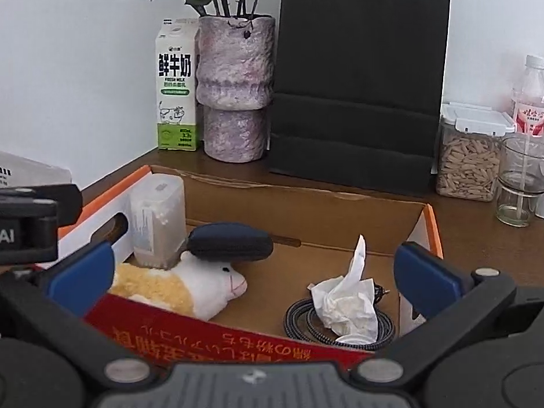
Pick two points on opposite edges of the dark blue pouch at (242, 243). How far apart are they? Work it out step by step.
True span ~ 7.5 cm
Edge pixels: (187, 240), (273, 245)
Span in the image = sqrt((273 - 187)**2 + (245 - 240)**2) = 86 px
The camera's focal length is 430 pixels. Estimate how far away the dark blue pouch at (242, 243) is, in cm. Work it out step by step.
Depth = focal length * true span / span in the image = 430 * 7.5 / 86 = 37.5 cm
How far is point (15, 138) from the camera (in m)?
1.107
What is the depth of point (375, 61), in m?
0.601
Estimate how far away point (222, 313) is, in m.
0.375
